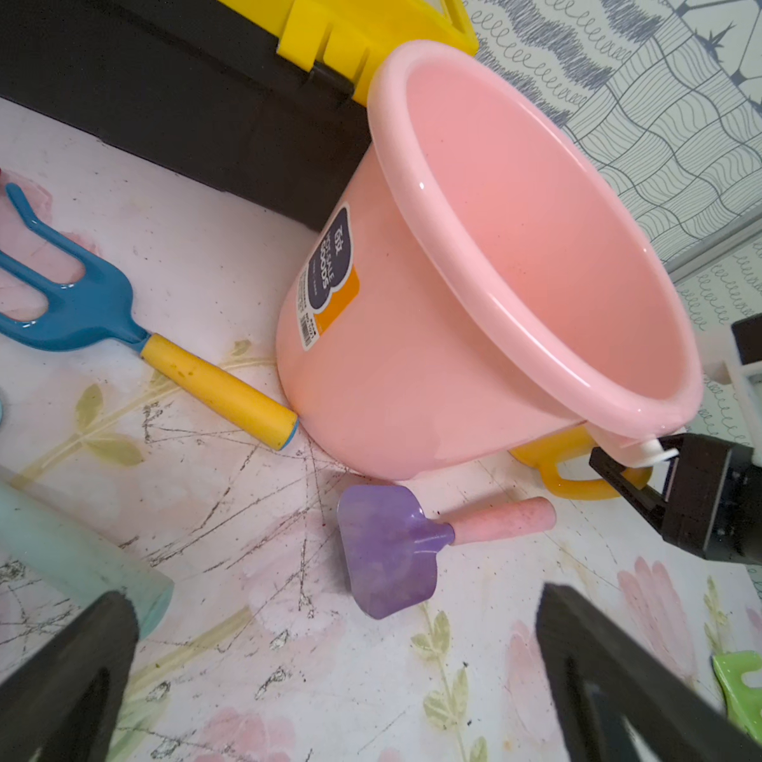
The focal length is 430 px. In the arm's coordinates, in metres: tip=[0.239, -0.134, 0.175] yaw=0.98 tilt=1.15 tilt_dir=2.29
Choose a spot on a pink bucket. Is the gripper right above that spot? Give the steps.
Pink bucket: at (482, 320)
Spot straight below the gripper: (174, 656)
Error right in the picture ~ 0.045 m
Error up in the picture ~ 0.084 m
Picture right, in the arm's axes = (cos(yaw), sin(yaw)) = (cos(0.98), sin(0.98)) = (0.557, 0.830)
Picture up, in the arm's axes = (-sin(yaw), cos(yaw)) = (-0.830, 0.557)
Move = error right * picture right + error up * picture up = 0.045 * (0.557, 0.830) + 0.084 * (-0.830, 0.557) = (-0.045, 0.084) m
Target = tip + move = (0.239, -0.134) + (-0.045, 0.084) = (0.194, -0.050) m
Distance to move = sqrt((-0.045)**2 + 0.084**2) = 0.095 m
Lined up (within 0.02 m)? 0.095 >= 0.02, so no
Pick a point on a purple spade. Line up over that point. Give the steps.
Purple spade: at (393, 540)
Spot straight below the gripper: (174, 656)
Error right in the picture ~ 0.127 m
Error up in the picture ~ 0.065 m
Picture right, in the arm's axes = (cos(yaw), sin(yaw)) = (cos(0.98), sin(0.98)) = (0.557, 0.830)
Picture up, in the arm's axes = (-sin(yaw), cos(yaw)) = (-0.830, 0.557)
Move = error right * picture right + error up * picture up = 0.127 * (0.557, 0.830) + 0.065 * (-0.830, 0.557) = (0.017, 0.142) m
Target = tip + move = (0.239, -0.134) + (0.017, 0.142) = (0.256, 0.008) m
Distance to move = sqrt(0.017**2 + 0.142**2) = 0.143 m
Lined up before moving (within 0.02 m)? 0.143 >= 0.02, so no
